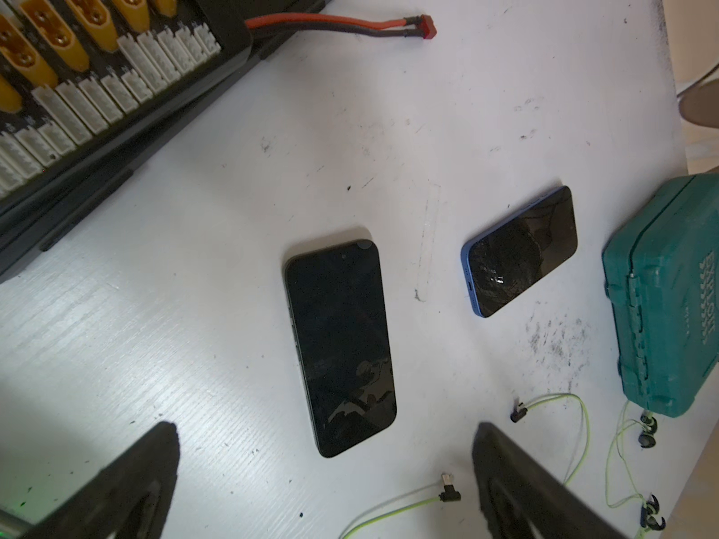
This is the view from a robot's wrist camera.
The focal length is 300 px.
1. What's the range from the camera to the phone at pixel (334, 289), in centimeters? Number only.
20.8
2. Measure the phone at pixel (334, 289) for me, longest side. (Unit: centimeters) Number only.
14.5
